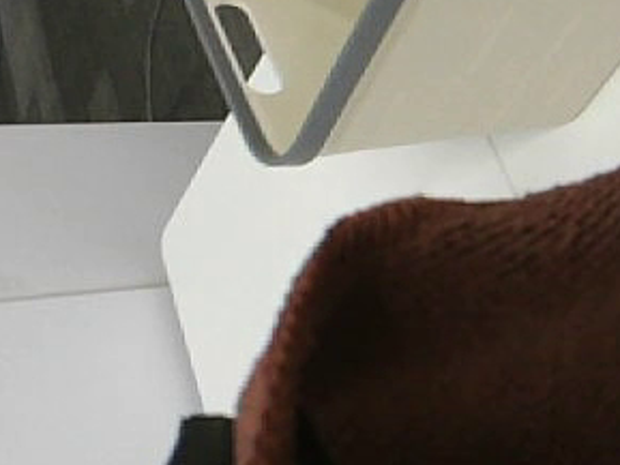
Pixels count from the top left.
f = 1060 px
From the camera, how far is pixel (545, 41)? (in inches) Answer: 24.2 inches
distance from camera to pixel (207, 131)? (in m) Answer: 1.590 meters
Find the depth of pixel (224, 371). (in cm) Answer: 120.0 centimeters
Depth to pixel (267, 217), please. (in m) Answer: 1.088 meters
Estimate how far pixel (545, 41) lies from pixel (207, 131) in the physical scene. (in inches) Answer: 40.1 inches
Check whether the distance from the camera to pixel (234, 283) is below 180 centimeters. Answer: yep
